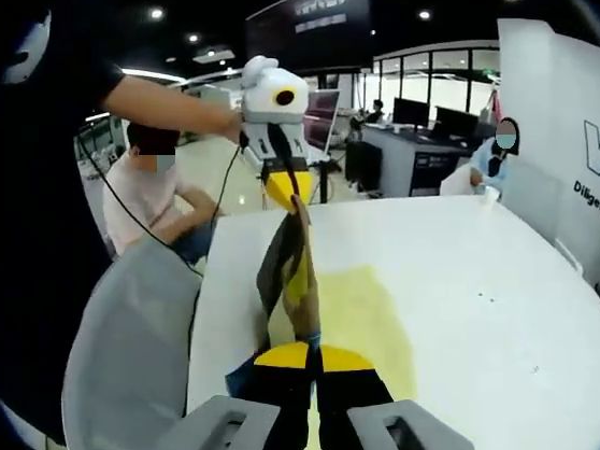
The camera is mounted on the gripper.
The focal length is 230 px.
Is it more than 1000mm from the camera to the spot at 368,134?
Yes.
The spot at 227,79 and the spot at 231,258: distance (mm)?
Roughly 6464mm.
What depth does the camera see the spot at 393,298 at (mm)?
Roughly 389mm.
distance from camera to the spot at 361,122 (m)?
Roughly 4.19m.
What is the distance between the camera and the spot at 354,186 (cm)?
Roughly 283cm.
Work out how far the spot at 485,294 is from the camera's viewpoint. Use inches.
Roughly 14in.
